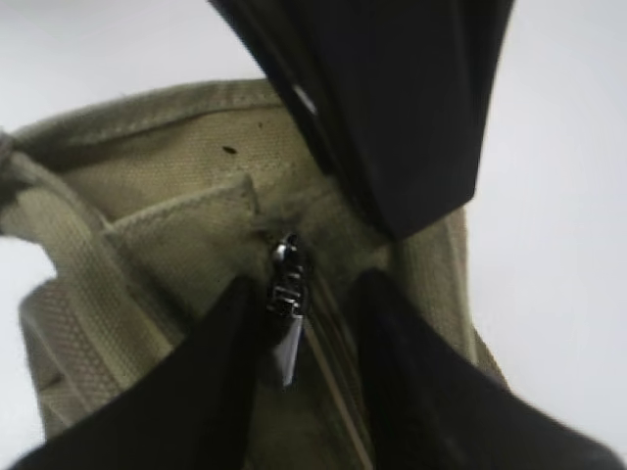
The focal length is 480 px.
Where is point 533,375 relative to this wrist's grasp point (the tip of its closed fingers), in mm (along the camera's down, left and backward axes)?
(83, -150, -209)

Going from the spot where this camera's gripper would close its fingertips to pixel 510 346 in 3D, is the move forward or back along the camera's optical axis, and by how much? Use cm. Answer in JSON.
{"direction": "forward", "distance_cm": 20.5}

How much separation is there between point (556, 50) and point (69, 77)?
0.323 m

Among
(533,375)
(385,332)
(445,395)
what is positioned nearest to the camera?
(445,395)

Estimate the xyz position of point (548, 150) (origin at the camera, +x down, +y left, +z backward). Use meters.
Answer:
(-0.050, -0.172, -0.358)

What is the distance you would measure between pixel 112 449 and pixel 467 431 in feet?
0.144

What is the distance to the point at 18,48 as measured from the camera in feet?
0.841

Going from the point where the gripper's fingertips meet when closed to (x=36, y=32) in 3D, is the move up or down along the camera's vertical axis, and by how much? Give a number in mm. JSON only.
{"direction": "up", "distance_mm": 125}

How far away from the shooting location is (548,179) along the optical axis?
358mm

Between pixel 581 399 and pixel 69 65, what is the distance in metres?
0.392

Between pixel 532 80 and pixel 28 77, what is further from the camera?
pixel 532 80

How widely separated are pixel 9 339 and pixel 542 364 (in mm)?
324

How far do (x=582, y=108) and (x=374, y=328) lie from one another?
343 mm

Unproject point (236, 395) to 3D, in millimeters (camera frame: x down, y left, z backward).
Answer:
(33, 15, -90)

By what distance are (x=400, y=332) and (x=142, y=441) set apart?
0.048m

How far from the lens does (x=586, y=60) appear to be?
357 millimetres

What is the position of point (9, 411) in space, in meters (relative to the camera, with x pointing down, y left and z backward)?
(0.095, 0.149, -0.236)

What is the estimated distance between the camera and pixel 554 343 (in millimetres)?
338

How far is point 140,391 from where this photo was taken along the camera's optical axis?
0.074 m

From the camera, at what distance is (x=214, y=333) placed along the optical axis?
92mm

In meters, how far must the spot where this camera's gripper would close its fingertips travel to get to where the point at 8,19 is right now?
0.250

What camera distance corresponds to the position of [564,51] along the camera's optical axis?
1.156 feet

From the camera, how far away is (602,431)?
13.36 inches

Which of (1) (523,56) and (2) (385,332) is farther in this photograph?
(1) (523,56)

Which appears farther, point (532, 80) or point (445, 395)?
point (532, 80)

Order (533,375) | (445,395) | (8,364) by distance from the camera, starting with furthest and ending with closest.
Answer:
(533,375) > (8,364) > (445,395)

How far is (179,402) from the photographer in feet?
0.230
